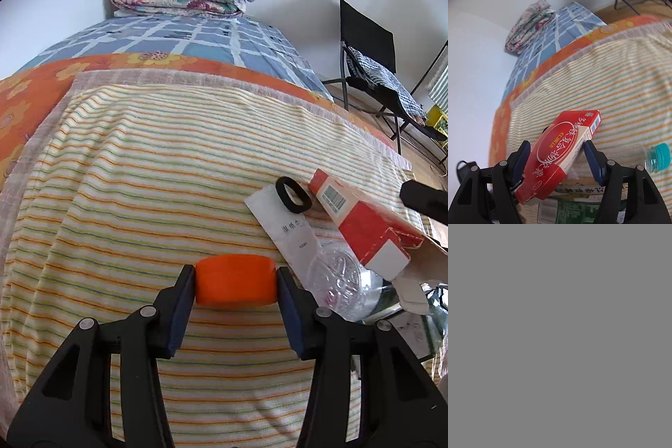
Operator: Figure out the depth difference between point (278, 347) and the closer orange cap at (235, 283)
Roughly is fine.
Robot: 3 cm.
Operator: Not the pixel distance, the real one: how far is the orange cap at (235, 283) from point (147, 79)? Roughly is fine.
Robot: 26 cm.
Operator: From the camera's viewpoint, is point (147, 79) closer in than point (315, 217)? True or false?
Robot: False.
